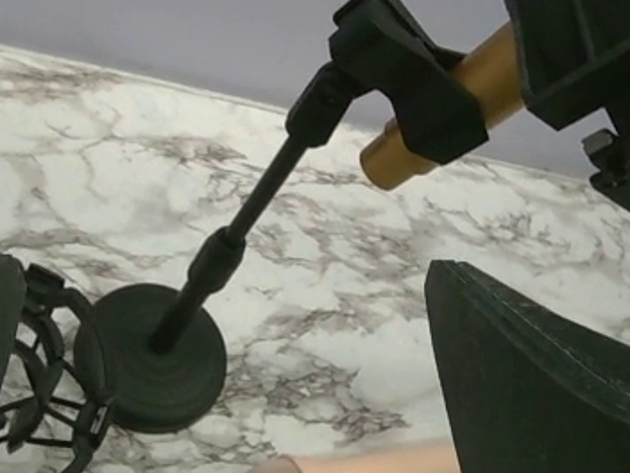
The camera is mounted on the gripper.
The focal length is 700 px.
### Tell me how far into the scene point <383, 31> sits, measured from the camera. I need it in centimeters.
26.9 centimeters.

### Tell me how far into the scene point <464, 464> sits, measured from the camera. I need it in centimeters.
13.0 centimeters.

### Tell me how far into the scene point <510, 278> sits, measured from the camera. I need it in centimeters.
74.2 centimeters.

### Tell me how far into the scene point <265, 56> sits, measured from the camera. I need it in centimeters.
68.0 centimeters.

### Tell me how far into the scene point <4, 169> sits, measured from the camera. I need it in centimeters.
52.8 centimeters.

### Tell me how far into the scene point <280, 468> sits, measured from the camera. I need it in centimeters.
45.1 centimeters.

